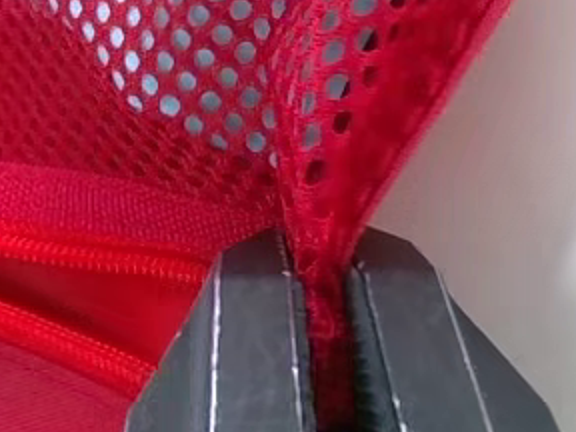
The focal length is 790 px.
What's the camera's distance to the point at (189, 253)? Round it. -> 10 cm
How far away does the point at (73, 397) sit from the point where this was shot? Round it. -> 10 cm
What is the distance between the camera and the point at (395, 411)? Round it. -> 6 cm
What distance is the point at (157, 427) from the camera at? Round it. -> 6 cm
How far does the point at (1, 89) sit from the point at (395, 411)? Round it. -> 9 cm
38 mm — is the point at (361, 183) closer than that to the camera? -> nope
